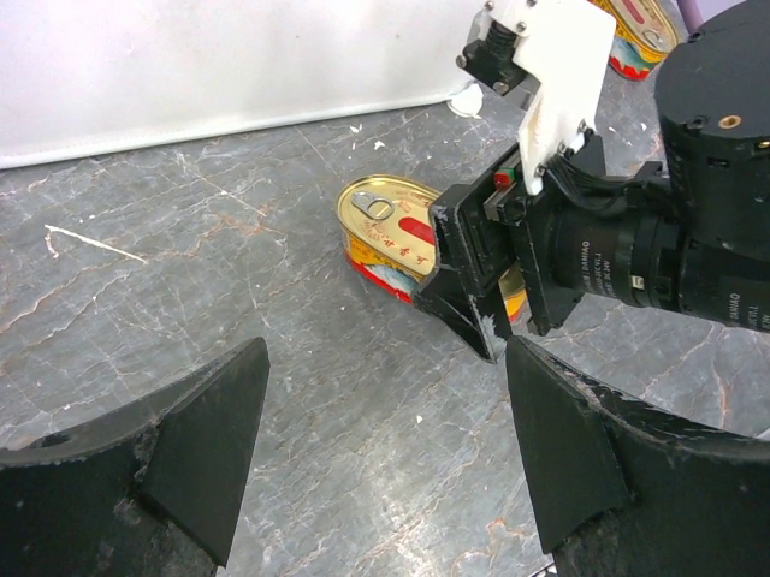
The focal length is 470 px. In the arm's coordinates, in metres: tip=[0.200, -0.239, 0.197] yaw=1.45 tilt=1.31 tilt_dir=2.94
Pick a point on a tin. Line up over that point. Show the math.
Tin: at (383, 216)
Spot straight below the gripper: (309, 425)
Gap right in the image ≈ 0.036 m
Gap up in the image ≈ 0.135 m
Image right, in the arm's axes = (cos(yaw), sin(yaw)) = (cos(1.45), sin(1.45)) = (0.121, 0.993)
Image up, in the arm's axes = (-sin(yaw), cos(yaw)) = (-0.993, 0.121)
Move = gap right × image right + gap up × image up = 0.036 × (0.121, 0.993) + 0.135 × (-0.993, 0.121) = (-0.130, 0.052) m
Goal = tip + move = (0.200, -0.239) + (-0.130, 0.052) = (0.070, -0.187) m
Distance to move = √((-0.130)² + 0.052²) = 0.140 m
Lined up to begin with (within 0.02 m)? 0.140 ≥ 0.02, so no
